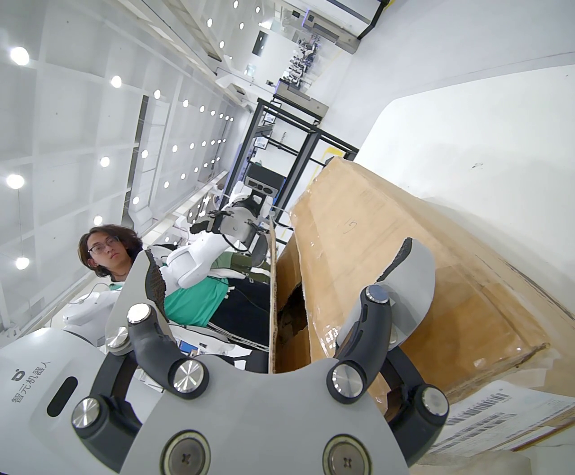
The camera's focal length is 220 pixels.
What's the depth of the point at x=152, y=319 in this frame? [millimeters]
Depth: 76 mm.

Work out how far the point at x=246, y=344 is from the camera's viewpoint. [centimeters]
Around 101.2 cm.

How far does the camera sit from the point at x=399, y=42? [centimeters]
Roughly 218.9 cm.

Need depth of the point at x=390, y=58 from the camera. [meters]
The point at x=390, y=58 sits about 2.280 m away.

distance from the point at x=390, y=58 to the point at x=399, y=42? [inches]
Best guess: 6.9 in.

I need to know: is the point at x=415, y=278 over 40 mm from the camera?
yes

